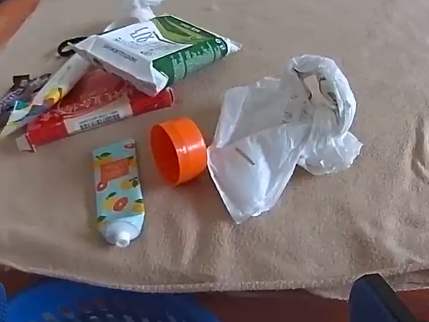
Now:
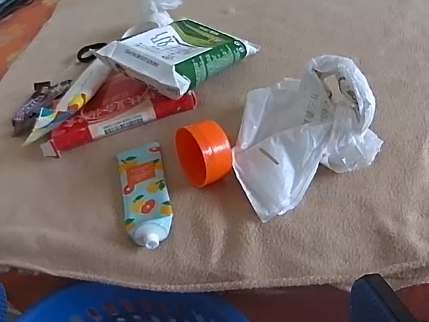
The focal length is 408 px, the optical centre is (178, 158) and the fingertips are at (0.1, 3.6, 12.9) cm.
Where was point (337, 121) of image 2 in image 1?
[316, 123]
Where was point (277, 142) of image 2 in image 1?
[253, 142]
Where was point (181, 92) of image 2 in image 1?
[158, 89]
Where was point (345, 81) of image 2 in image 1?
[326, 82]
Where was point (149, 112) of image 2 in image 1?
[125, 108]
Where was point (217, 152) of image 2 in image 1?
[192, 151]
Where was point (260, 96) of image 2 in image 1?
[238, 95]
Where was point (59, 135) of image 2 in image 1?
[35, 129]
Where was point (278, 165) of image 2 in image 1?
[254, 165]
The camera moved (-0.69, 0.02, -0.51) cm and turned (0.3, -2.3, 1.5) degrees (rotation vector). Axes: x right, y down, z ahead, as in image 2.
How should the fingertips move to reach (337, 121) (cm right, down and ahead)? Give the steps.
Match in image 1: (316, 123)
Lens distortion: too large to triangulate
Estimated depth ~ 25.7 cm
Right of the camera ~ 10.6 cm
Down from the camera ~ -2.5 cm
Offset = (right, down, depth) - fingertips = (10.6, -2.5, 25.7) - (0.1, 3.6, 12.9) = (10.5, -6.1, 12.8) cm
Between the fingers? no
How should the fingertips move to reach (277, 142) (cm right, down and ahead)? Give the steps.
Match in image 1: (253, 142)
Lens distortion: small
With the camera's turn undone = (253, 142) rotated by (-0.3, 2.3, -1.5) degrees = (270, 142)
Disparity in x = 270 - 277 = -7 px, too small to triangulate
Estimated depth ~ 27.5 cm
Right of the camera = (x - centre x) * depth / focal length = (277 - 178) * 27.5 / 408 = 6.7 cm
Down from the camera = (y - centre y) * depth / focal length = (142 - 158) * 27.5 / 408 = -1.1 cm
Offset = (right, down, depth) - fingertips = (6.7, -1.1, 27.5) - (0.1, 3.6, 12.9) = (6.6, -4.7, 14.6) cm
Between the fingers? no
